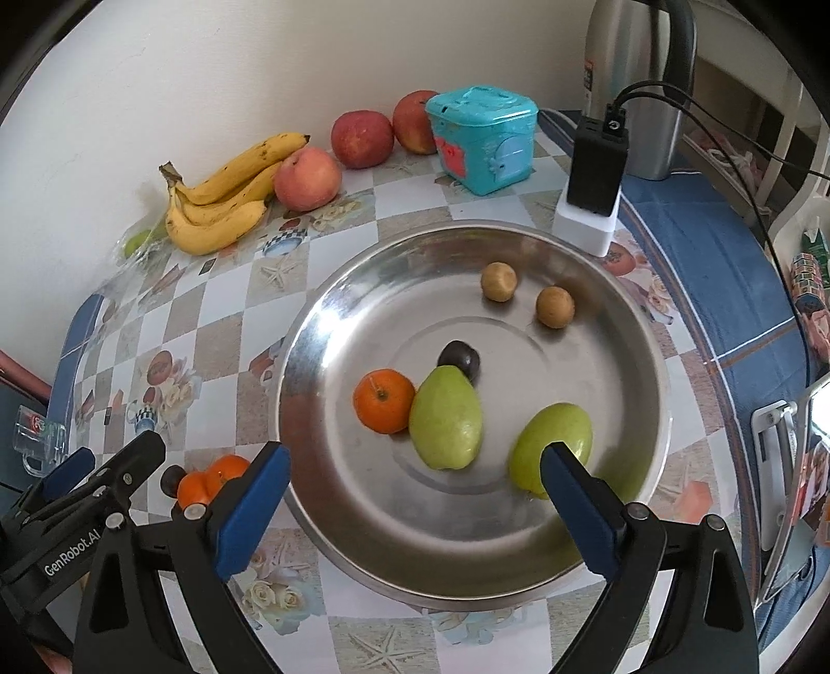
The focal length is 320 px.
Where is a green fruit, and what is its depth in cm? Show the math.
Position in the image: (445, 415)
Opposite edges: (445, 365), (445, 468)
Apparent size = 468 - 365 = 103 px
Actual size ≈ 5.3 cm
Distance = focal length × actual size / apparent size = 320 × 5.3 / 103 = 16.5 cm
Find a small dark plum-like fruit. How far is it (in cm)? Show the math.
Position in the image: (459, 354)
Opposite edges: (443, 349), (479, 368)
Apparent size = √((479 - 443)² + (368 - 349)²) = 41 px
Actual size ≈ 2.4 cm
Distance = focal length × actual size / apparent size = 320 × 2.4 / 41 = 18.7 cm
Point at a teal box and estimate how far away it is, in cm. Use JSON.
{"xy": [482, 127], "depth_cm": 19.4}
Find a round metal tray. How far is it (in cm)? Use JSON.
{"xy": [433, 539], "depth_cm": 15.8}
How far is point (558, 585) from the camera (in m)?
0.109
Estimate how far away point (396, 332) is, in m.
0.219
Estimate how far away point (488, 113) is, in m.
0.188
